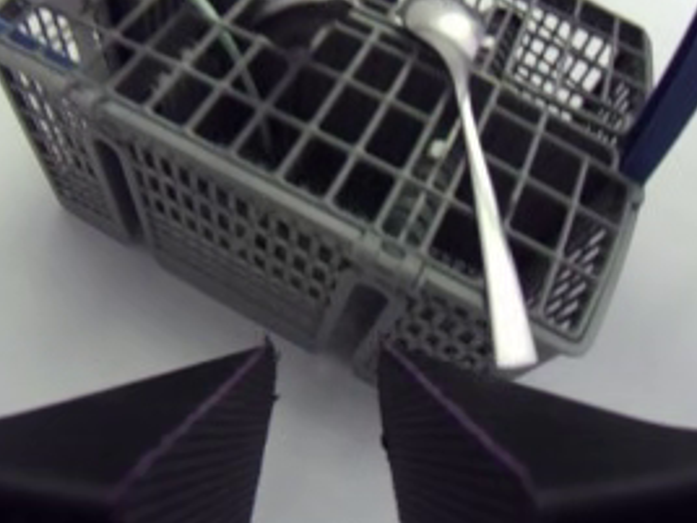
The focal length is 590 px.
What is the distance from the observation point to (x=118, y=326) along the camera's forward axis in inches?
9.76

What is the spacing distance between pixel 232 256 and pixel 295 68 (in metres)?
0.072

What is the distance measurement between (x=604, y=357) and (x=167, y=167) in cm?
22.7

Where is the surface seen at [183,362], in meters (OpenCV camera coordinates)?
(-0.071, 0.045, 0.247)

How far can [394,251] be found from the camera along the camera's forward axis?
0.540ft

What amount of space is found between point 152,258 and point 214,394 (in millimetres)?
200

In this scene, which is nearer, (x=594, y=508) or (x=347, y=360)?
(x=594, y=508)

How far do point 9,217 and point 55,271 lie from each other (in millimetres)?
42

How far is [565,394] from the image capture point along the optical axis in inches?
10.55

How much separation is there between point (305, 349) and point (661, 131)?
170 mm

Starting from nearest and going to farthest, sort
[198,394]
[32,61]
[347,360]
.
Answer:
1. [198,394]
2. [32,61]
3. [347,360]

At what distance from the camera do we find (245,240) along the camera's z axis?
19.7 centimetres

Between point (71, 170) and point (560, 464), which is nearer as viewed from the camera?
point (560, 464)

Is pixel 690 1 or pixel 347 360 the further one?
pixel 690 1

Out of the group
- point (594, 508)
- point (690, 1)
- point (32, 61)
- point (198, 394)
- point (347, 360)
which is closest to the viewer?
point (594, 508)

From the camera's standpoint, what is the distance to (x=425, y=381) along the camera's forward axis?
0.275 ft

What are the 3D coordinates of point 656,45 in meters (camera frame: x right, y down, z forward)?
(0.244, -0.163, 0.394)

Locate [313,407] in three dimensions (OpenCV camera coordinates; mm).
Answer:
(-15, 63, 248)

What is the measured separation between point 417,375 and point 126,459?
0.158ft

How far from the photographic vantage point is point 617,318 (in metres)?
0.290

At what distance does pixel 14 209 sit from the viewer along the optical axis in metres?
0.260

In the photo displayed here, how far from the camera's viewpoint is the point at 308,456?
239 millimetres

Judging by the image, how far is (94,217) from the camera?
9.99 inches
